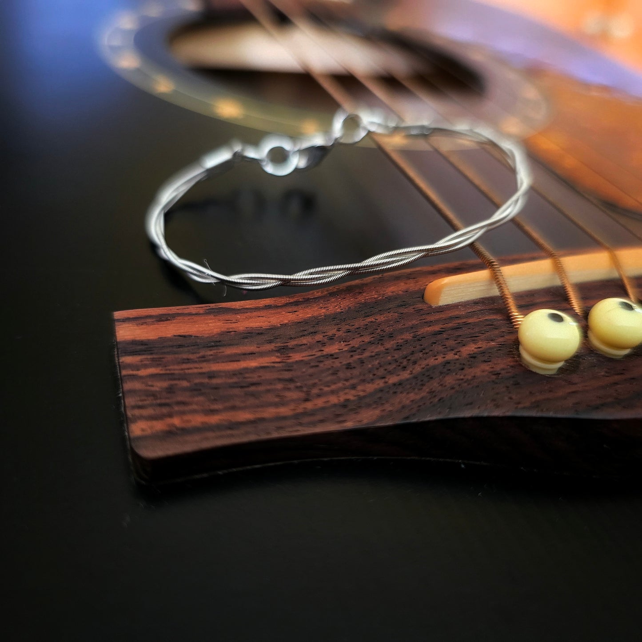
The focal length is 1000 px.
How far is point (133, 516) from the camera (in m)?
0.133
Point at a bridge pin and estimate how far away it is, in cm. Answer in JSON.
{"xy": [548, 340], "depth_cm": 14.4}
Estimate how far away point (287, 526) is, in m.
0.136
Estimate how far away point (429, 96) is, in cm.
25.7
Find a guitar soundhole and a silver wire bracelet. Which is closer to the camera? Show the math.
Guitar soundhole: pixel (295, 86), depth: about 25.1 cm
Silver wire bracelet: pixel (312, 158), depth: about 19.6 cm
Depths: 19.6 < 25.1
Closer: silver wire bracelet
